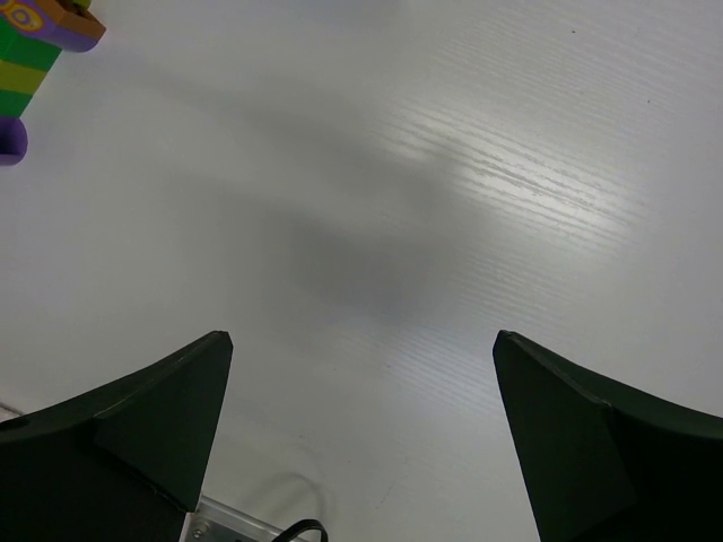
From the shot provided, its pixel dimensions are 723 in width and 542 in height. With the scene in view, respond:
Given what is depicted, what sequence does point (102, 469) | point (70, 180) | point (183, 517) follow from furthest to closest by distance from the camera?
point (70, 180) → point (183, 517) → point (102, 469)

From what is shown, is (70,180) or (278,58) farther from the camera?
(70,180)

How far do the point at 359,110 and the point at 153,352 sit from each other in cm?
21.9

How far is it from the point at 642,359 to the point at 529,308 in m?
0.074

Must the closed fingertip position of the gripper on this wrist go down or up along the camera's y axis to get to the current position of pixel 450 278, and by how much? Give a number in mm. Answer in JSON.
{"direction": "up", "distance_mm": 20}

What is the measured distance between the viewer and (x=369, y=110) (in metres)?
0.254

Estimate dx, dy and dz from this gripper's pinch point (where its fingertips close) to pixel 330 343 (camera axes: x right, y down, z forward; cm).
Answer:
(-2.3, 2.3, 14.3)

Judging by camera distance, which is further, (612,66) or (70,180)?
(70,180)

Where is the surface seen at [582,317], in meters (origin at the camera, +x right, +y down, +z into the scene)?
(0.127, 0.025, 0.264)

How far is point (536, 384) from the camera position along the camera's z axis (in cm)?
11.4

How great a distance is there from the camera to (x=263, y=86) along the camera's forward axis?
0.851ft

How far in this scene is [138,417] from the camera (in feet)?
0.286

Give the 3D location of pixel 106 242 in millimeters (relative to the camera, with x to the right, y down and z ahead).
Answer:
(-178, -23, 298)

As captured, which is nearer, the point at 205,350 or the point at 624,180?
the point at 205,350

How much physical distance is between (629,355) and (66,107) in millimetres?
383

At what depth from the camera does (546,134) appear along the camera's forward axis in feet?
0.800

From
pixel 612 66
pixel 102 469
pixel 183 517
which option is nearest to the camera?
pixel 102 469

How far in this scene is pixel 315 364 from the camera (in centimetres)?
29.7

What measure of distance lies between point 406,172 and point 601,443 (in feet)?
0.655

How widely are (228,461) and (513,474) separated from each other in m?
0.202

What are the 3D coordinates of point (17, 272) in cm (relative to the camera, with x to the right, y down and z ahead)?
(-25.2, -0.3, 31.5)

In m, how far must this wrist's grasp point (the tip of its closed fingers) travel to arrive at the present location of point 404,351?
0.141

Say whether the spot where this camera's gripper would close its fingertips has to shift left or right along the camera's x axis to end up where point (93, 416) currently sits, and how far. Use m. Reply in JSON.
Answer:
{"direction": "left", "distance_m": 0.046}

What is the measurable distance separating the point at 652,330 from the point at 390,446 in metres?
0.180

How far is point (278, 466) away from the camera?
1.052 feet

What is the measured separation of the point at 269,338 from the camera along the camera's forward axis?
0.297 m

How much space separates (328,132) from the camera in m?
0.260
